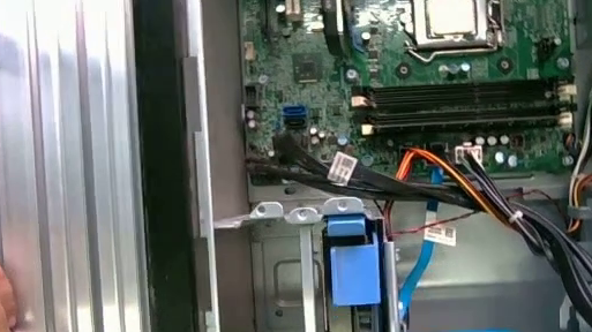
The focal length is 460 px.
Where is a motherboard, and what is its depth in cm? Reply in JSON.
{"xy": [398, 35], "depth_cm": 33.8}
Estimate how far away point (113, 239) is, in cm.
36.6
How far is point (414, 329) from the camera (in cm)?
36.1
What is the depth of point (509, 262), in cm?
35.8
